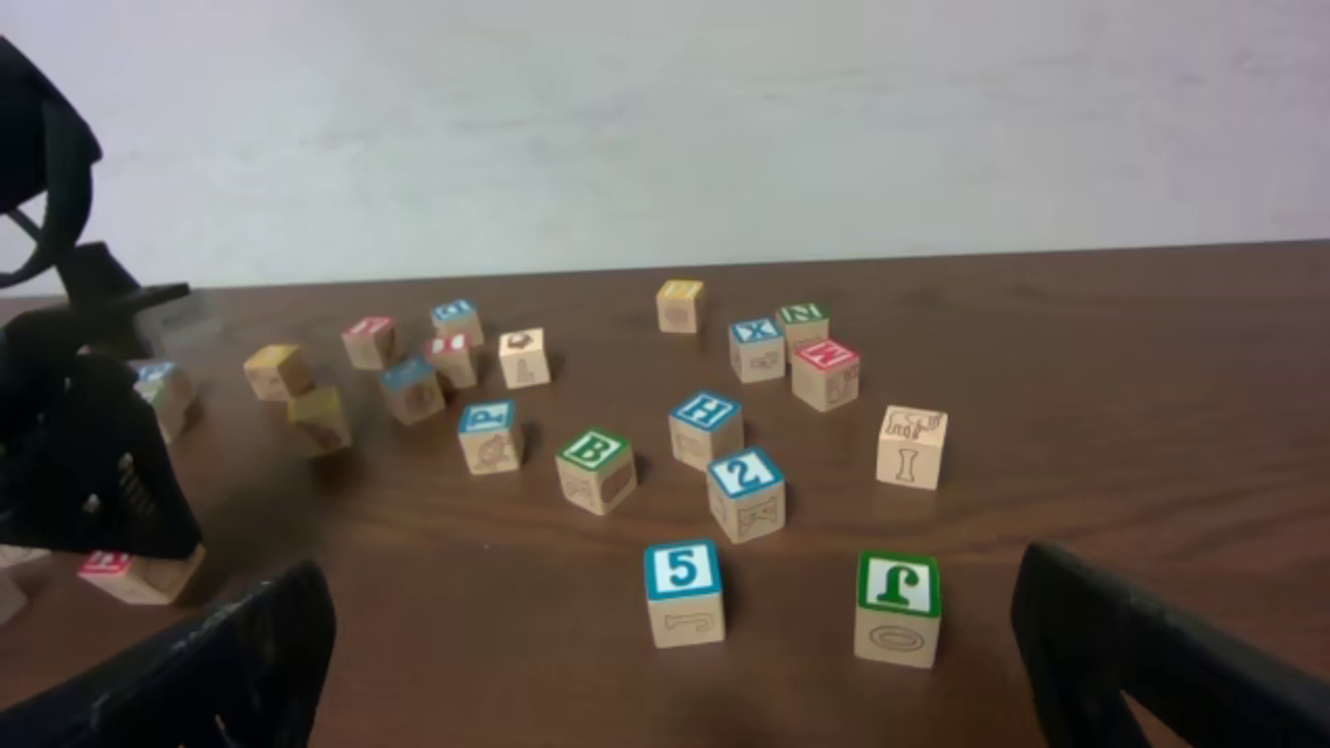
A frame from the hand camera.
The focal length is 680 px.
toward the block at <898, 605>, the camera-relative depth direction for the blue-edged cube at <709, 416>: closer
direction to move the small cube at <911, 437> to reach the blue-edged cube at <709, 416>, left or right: left
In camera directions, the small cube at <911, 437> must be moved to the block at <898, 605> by 1.4 inches left, 2.1 inches down and 3.2 inches back.
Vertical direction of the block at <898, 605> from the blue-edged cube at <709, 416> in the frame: down
